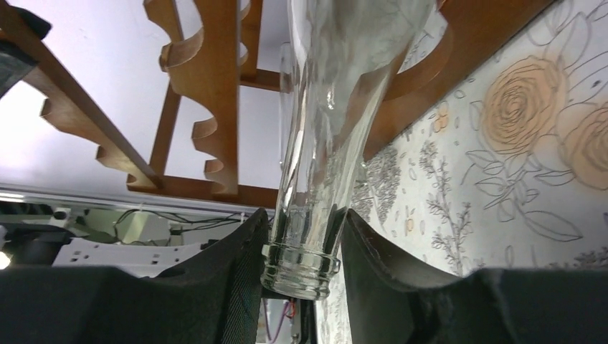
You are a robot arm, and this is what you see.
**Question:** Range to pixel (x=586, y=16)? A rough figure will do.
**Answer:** 10 centimeters

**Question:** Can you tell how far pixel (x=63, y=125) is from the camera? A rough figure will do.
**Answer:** 25 centimeters

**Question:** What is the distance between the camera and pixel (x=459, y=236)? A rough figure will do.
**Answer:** 15 centimeters

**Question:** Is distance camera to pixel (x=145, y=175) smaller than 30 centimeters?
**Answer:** no

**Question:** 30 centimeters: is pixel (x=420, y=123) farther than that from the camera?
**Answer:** no

